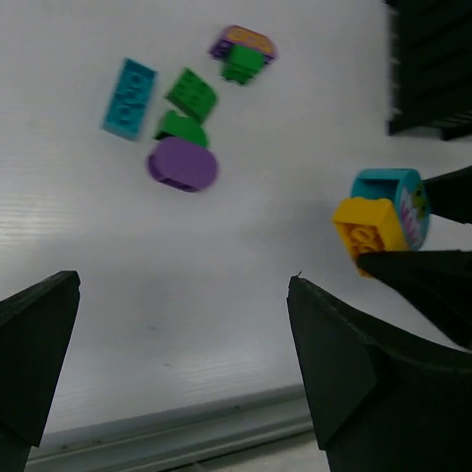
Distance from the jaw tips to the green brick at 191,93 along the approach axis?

Close to 10.1in.

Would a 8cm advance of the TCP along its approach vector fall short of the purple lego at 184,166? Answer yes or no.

Yes

